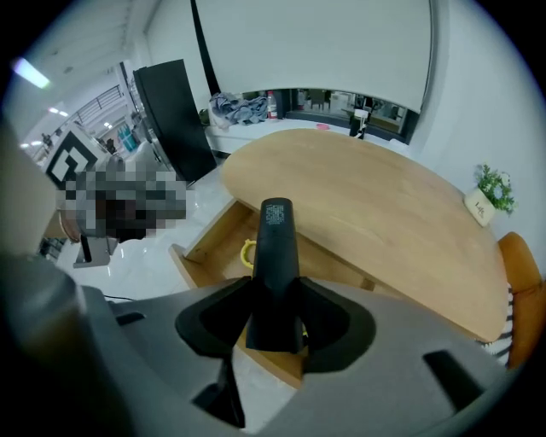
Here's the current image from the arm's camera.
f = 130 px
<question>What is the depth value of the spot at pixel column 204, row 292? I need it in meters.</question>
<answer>0.070</answer>
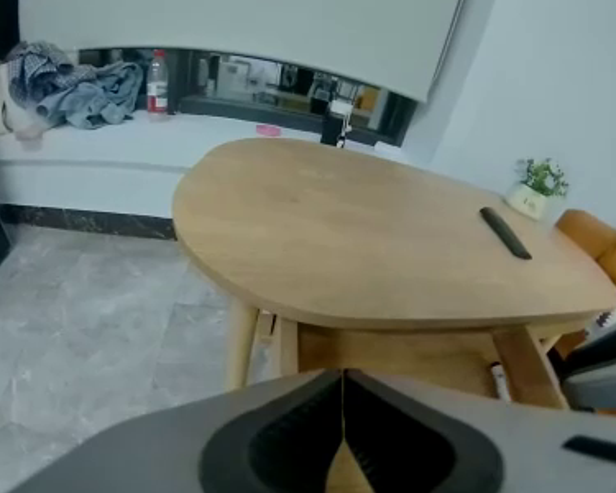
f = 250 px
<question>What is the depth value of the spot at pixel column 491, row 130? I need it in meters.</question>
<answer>0.652</answer>
